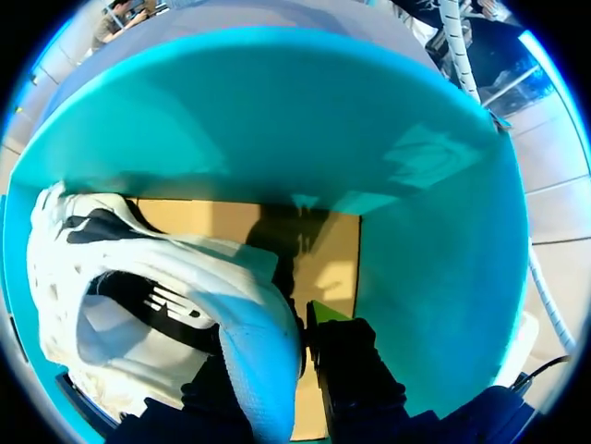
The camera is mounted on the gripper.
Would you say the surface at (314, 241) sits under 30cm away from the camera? Yes.
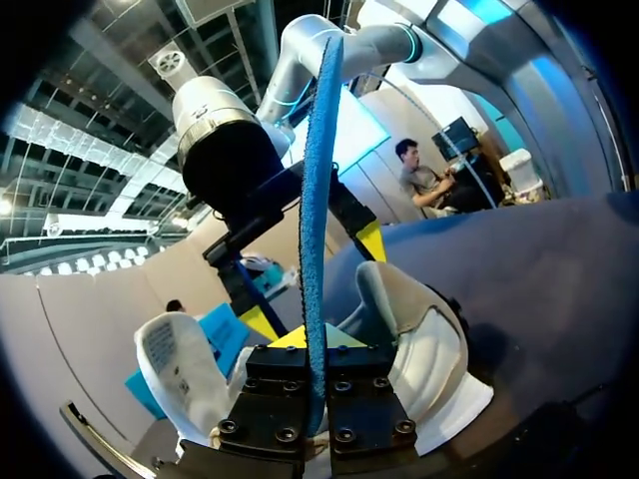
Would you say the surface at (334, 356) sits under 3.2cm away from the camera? No.
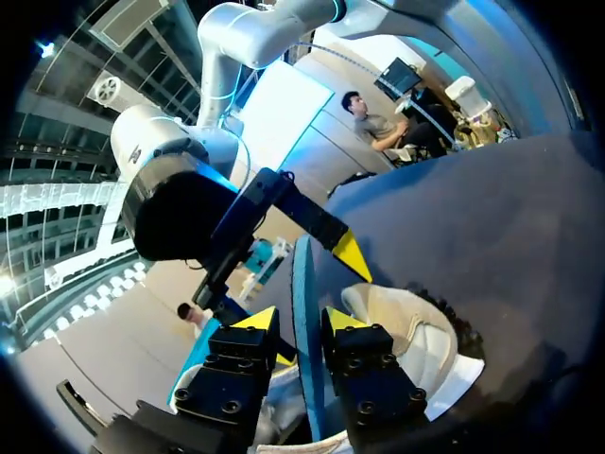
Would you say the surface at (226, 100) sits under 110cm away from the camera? Yes.
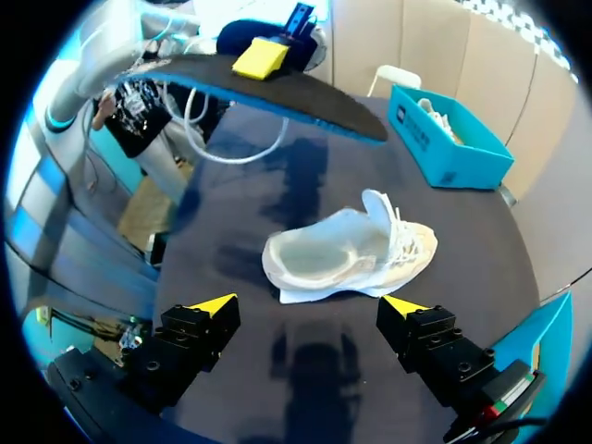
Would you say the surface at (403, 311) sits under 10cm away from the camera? Yes.
